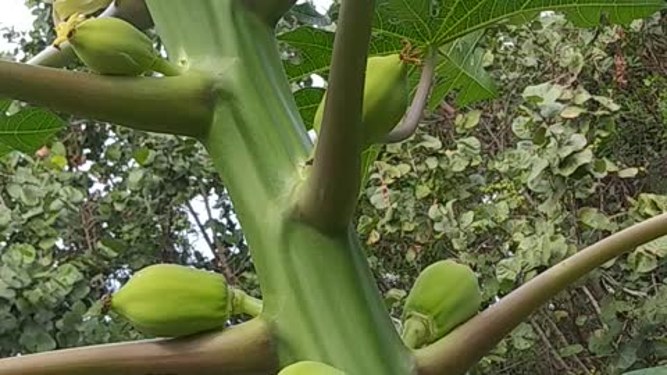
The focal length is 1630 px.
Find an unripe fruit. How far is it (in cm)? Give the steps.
Position in the image: (113, 46)
Opposite edges: (57, 28), (178, 70)
Size in the image = √((178 − 57)² + (70 − 28)²) = 128 px
True size ≈ 8.0 cm
Depth = focal length × true size ÷ size in the image = 1630 × 8.0 ÷ 128 = 101.9 cm
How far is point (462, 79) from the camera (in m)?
1.48
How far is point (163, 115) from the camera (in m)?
1.00
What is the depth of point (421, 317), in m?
1.04
